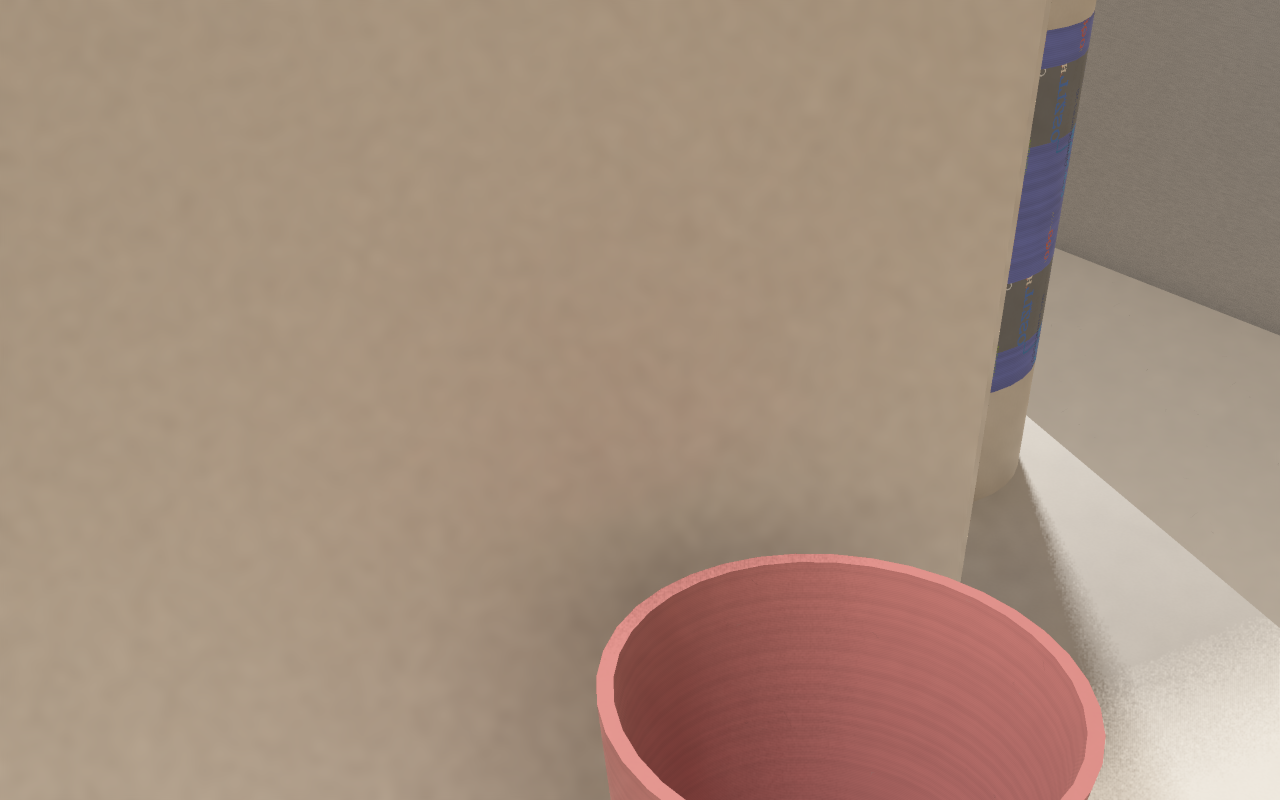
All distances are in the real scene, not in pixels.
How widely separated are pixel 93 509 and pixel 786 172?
0.461 ft

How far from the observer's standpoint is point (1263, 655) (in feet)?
1.513

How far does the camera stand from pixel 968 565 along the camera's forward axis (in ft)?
1.629

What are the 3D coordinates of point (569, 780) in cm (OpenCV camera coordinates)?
(-1.5, 8.3, 35.3)

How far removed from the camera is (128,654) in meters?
0.282

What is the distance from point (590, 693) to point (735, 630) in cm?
4.0

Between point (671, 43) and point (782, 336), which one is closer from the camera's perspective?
point (671, 43)

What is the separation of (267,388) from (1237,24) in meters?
2.809

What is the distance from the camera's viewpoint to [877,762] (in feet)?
1.098

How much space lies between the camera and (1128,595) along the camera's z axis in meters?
0.485

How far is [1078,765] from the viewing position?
0.277m

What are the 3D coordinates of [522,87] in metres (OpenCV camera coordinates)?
(-0.020, -0.053, 0.275)

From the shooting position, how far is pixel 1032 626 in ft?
1.004

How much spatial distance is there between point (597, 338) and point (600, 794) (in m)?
0.113

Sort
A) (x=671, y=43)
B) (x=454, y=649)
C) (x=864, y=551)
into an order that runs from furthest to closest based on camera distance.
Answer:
(x=864, y=551) → (x=454, y=649) → (x=671, y=43)

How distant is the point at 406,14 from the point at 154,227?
5.2cm

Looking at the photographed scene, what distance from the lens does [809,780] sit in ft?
1.113

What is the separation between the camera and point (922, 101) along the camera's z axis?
1.059 ft

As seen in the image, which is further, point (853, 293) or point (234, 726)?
point (853, 293)

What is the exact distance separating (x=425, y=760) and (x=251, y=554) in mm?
67

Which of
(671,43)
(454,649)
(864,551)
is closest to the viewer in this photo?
(671,43)

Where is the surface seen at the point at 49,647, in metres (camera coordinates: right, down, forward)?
(-0.099, 0.042, 0.273)
